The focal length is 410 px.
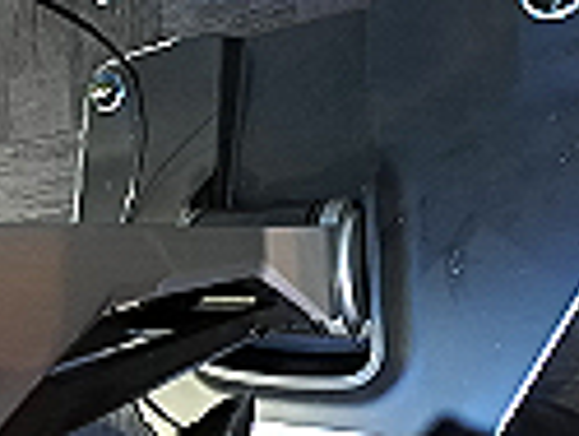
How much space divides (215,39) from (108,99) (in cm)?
17.4

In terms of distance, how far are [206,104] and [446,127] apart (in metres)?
0.294

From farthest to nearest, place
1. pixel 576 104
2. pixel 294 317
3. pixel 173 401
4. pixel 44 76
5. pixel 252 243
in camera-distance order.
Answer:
pixel 44 76
pixel 173 401
pixel 576 104
pixel 294 317
pixel 252 243

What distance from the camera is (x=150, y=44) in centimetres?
91.5

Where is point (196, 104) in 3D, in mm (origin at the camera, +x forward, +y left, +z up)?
(524, 116, 144)

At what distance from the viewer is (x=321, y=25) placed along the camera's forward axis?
1.705 ft

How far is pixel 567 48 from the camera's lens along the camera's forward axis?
1.156 ft

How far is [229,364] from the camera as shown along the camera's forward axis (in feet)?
1.459

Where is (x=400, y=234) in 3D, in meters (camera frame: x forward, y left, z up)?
(0.387, -0.109, -0.016)

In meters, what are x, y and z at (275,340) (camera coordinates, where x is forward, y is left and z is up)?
(0.454, 0.015, -0.138)

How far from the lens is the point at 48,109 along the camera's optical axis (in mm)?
1042

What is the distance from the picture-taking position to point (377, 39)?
17.13 inches

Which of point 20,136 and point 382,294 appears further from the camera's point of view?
point 20,136

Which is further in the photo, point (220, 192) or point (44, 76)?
point (44, 76)

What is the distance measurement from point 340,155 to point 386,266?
0.146 meters

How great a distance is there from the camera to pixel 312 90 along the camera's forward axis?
49.9cm

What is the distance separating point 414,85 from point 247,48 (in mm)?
254

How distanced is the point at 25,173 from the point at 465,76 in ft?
3.557

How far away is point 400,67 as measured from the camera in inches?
16.48

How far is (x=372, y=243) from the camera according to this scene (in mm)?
363

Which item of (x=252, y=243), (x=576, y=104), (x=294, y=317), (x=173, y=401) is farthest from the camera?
(x=173, y=401)
